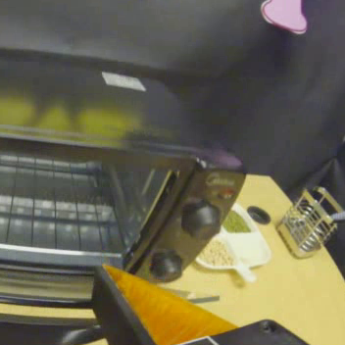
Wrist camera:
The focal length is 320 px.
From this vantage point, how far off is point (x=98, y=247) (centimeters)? 31.3
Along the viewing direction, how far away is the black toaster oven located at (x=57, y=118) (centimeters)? 22.3
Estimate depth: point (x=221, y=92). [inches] 27.4
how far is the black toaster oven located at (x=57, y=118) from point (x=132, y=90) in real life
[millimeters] 145
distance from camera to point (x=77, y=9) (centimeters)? 47.0
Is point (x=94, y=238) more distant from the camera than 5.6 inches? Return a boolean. true
